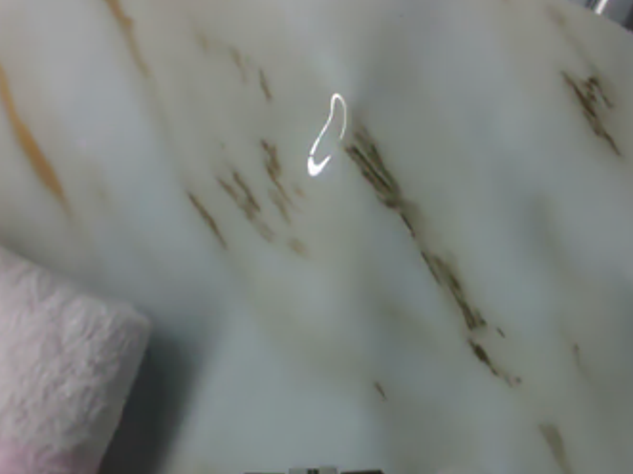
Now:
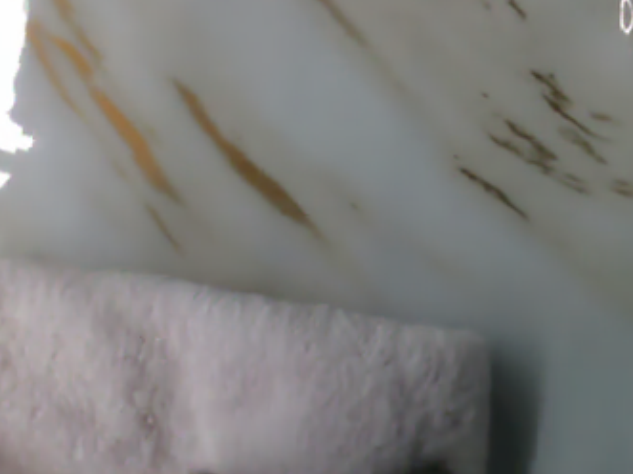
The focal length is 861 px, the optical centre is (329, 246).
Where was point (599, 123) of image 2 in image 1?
[295, 194]
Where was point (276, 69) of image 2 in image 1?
[73, 73]
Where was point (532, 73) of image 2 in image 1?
[261, 141]
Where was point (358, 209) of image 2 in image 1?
[103, 200]
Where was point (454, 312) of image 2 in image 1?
[149, 298]
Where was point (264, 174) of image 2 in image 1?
[40, 151]
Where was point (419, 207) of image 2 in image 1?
[149, 213]
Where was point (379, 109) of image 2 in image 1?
[142, 130]
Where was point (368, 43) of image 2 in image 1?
[149, 77]
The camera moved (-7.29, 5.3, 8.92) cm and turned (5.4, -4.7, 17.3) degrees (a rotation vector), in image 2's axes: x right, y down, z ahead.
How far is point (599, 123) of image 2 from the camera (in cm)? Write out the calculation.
Same point in image 1: (295, 194)
Lens distortion: small
Corrected for the turn = (295, 194) rotated by (-5.4, 4.7, -17.3) degrees = (363, 276)
Disparity in x = 363 - 599 = -236 px
Pixels from centre = 363 - 329 = 34 px
Depth = (focal length * move right - pixels from centre * move ahead) / disparity = (861 * (-7.29) - 34 * 8.92) / (-236) = (-6276.69 - 303.28) / (-236) = -6579.97 / (-236) = 27.9 cm
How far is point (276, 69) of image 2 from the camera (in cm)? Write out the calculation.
Same point in image 1: (73, 73)
Lens distortion: small
Corrected for the turn = (73, 73) rotated by (-5.4, 4.7, -17.3) degrees = (123, 228)
Disparity in y = 228 - 69 = 159 px
Pixels from centre = 228 - 246 = -18 px
Depth = (focal length * move down - pixels from centre * move ahead) / disparity = (861 * 5.3 - (-18) * 8.92) / 159 = (4563.3 - (-160.56)) / 159 = 4723.86 / 159 = 29.7 cm
